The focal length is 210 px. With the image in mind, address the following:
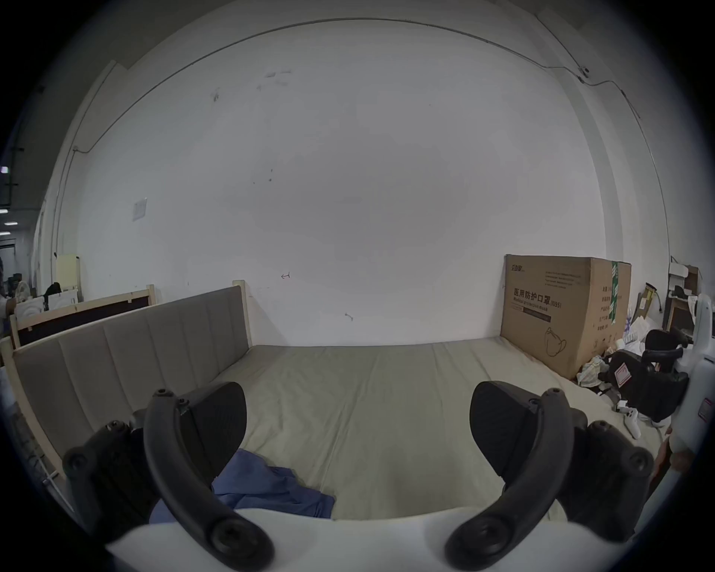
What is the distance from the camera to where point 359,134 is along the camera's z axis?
0.96 metres

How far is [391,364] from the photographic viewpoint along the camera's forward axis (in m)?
0.88

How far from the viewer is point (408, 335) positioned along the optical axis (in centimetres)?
109.5

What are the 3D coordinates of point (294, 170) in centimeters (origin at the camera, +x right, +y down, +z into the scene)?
(-33.8, -62.3, 99.4)

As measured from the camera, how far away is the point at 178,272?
3.525 feet

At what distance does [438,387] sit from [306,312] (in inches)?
28.87

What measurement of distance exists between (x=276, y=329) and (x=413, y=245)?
861 mm

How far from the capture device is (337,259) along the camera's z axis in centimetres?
105.4

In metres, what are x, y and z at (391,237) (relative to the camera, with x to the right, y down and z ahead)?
(0.167, -0.249, 1.034)

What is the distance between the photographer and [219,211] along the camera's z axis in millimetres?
1027

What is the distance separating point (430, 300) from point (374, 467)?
33.80 inches

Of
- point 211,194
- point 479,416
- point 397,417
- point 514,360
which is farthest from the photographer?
point 211,194

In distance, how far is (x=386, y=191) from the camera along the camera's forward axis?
1.00 m

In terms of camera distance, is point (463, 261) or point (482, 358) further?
point (463, 261)

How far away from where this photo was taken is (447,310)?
1078 mm

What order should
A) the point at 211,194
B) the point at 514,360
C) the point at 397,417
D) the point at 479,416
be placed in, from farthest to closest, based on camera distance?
the point at 211,194, the point at 514,360, the point at 397,417, the point at 479,416

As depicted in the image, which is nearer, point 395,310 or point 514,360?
point 514,360

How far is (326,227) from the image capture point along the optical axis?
40.69 inches

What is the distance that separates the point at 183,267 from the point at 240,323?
2.022ft

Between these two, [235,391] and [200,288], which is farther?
[200,288]

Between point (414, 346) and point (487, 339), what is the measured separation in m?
0.45

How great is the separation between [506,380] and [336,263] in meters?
0.93

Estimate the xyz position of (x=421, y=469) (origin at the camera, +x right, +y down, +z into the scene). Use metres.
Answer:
(0.142, 0.406, 0.341)
